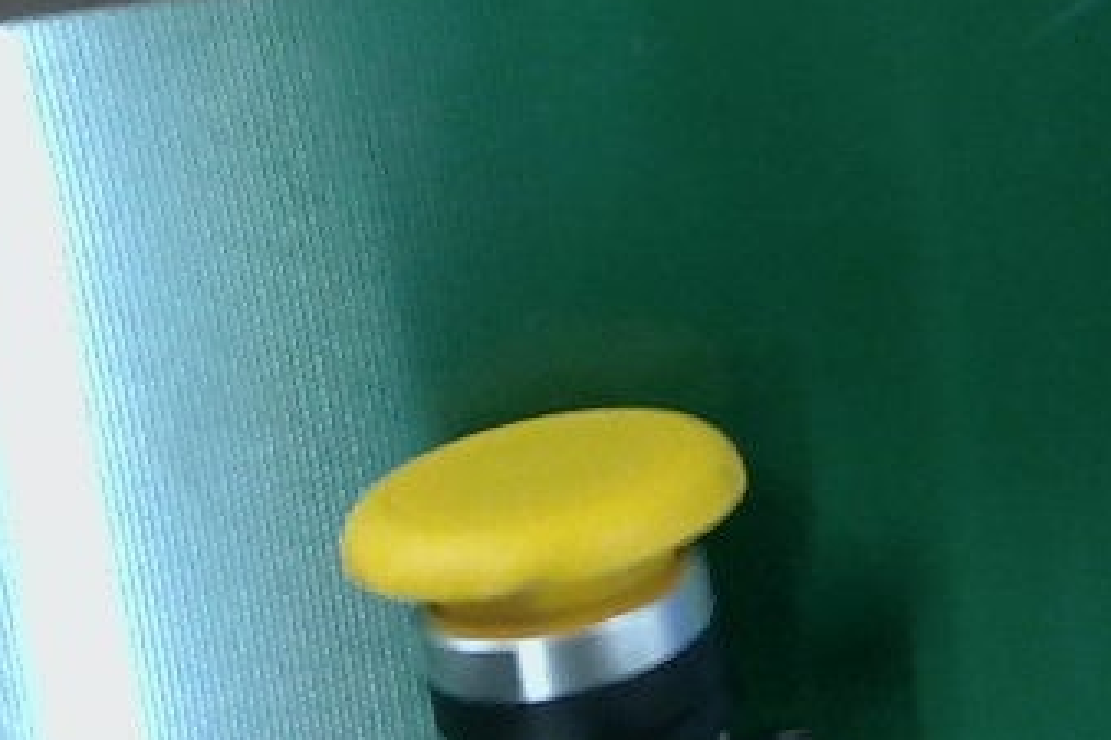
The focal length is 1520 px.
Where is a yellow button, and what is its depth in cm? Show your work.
Location: (540, 524)
Edges: (343, 561), (744, 488)
Apparent size = sqrt((744 - 343)^2 + (561 - 488)^2) = 408 px
Actual size: about 4.0 cm
Depth = focal length * actual size / apparent size = 1520 * 4.0 / 408 = 14.9 cm
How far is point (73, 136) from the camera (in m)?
0.16
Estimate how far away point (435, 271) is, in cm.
16.4
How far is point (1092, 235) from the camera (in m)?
0.16
